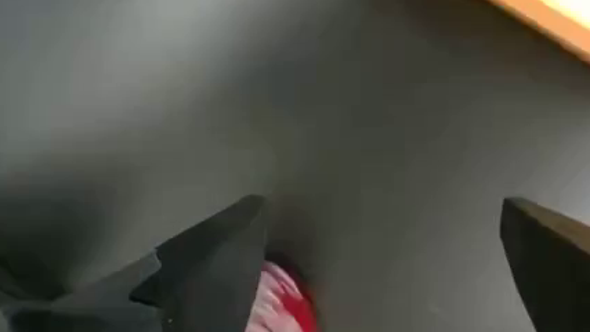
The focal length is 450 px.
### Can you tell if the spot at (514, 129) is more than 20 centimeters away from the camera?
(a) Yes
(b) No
a

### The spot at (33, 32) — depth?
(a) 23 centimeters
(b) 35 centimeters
a

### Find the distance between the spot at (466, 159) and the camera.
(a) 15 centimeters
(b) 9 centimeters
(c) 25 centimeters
c

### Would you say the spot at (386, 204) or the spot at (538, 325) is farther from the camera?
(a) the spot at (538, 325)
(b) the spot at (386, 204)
b

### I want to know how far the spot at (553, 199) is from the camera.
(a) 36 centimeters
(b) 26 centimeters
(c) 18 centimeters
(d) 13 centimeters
b

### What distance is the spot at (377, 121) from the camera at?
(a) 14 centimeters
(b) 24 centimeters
b

